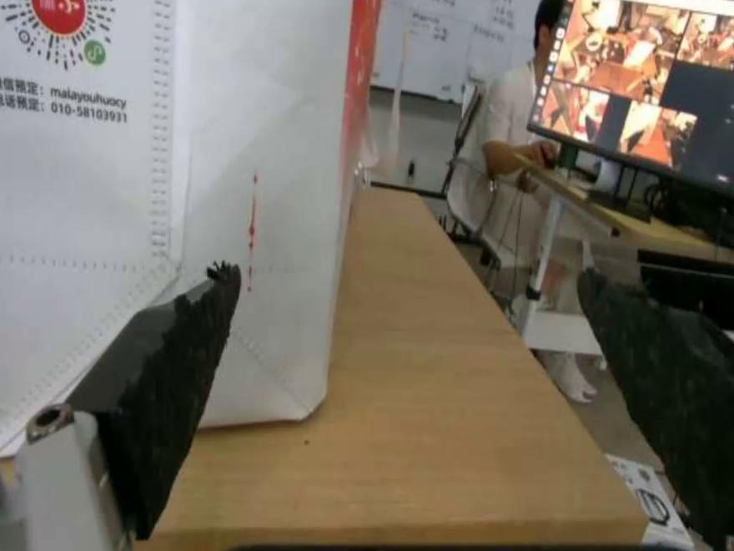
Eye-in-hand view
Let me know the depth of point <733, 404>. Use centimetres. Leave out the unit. 7.4
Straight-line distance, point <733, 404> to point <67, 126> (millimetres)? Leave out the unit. 278
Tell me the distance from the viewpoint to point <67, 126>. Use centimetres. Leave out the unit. 21.6
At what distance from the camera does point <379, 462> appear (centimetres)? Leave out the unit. 30.6
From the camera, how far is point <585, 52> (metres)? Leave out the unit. 1.197
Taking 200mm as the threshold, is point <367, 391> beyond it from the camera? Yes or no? yes
